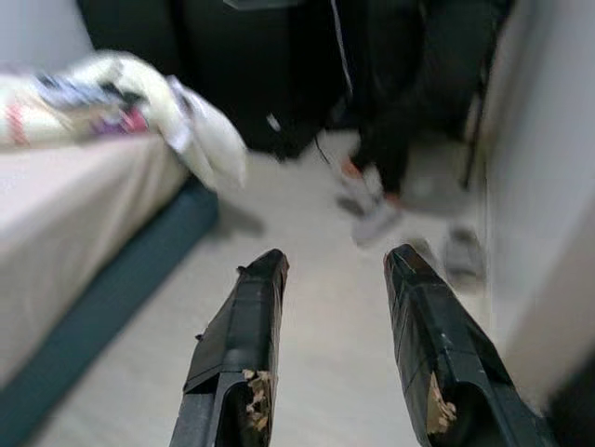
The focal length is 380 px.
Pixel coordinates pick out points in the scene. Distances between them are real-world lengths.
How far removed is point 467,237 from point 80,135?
1116 millimetres

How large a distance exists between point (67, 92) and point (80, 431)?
2.579 ft

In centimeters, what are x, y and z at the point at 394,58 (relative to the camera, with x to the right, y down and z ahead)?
(25.2, -42.2, 98.9)

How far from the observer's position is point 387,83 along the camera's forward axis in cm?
103.2

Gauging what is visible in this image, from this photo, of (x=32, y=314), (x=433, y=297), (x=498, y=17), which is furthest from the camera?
(x=498, y=17)

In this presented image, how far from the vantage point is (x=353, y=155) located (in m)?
1.179

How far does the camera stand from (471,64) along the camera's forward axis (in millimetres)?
882

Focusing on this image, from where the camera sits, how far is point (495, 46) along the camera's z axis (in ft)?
3.026

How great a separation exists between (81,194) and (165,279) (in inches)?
16.29

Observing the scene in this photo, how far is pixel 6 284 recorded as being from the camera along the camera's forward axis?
2.146ft

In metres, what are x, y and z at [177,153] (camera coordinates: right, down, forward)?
(-0.328, -0.175, 1.007)

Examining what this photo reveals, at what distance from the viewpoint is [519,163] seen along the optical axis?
1.020 metres

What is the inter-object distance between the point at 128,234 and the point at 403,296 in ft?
3.051

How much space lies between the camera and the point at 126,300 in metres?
0.968

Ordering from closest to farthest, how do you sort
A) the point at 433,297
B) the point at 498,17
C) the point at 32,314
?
the point at 433,297 → the point at 32,314 → the point at 498,17

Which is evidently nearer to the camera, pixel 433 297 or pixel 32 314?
pixel 433 297

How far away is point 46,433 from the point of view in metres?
0.821

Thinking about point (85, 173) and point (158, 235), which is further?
point (158, 235)

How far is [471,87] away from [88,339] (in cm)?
109.0

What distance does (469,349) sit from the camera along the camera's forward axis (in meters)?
0.064

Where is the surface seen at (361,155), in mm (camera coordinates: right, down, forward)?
(190, -195, 1155)

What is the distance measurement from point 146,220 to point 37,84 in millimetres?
406

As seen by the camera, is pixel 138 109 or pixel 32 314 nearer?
pixel 32 314
